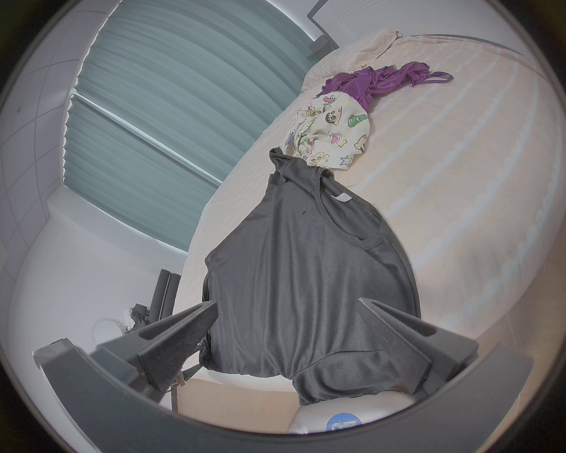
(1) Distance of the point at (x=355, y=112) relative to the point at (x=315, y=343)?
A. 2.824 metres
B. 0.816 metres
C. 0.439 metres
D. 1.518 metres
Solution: C. 0.439 metres
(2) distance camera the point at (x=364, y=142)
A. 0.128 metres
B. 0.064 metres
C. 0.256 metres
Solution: C. 0.256 metres
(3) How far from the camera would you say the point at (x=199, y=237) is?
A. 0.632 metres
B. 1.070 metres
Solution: B. 1.070 metres
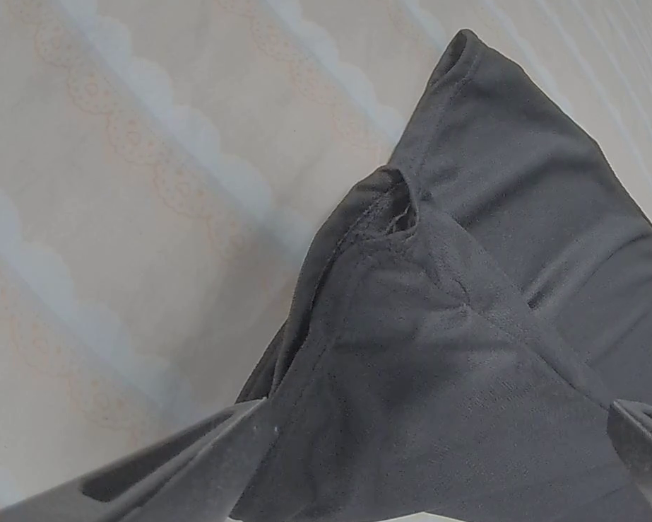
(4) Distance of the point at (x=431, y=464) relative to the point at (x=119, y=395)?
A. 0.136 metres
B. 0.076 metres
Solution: A. 0.136 metres
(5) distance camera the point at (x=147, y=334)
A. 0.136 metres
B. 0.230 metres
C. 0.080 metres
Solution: A. 0.136 metres
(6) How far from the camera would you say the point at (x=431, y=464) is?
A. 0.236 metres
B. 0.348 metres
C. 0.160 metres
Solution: C. 0.160 metres
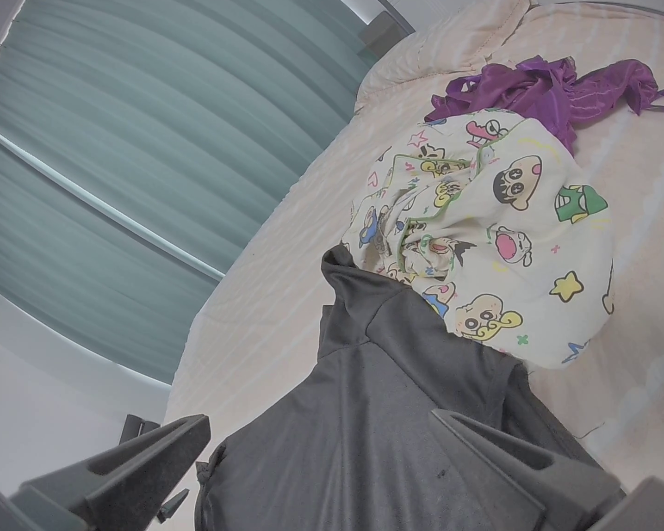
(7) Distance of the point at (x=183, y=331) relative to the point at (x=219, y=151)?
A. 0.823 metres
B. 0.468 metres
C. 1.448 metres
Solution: C. 1.448 metres
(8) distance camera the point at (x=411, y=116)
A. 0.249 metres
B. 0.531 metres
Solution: B. 0.531 metres
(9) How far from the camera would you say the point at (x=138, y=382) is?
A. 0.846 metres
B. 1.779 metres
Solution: B. 1.779 metres
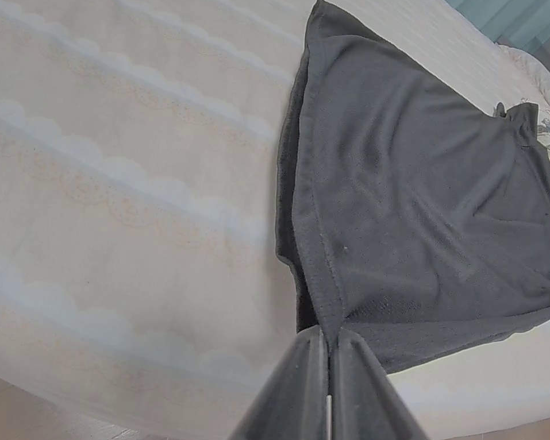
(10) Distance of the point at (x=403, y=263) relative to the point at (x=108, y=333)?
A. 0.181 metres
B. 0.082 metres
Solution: A. 0.181 metres
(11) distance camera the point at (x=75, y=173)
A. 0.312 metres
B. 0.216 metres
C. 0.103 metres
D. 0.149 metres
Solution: D. 0.149 metres
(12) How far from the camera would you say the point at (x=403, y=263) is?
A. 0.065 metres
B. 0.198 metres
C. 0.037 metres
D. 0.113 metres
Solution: B. 0.198 metres
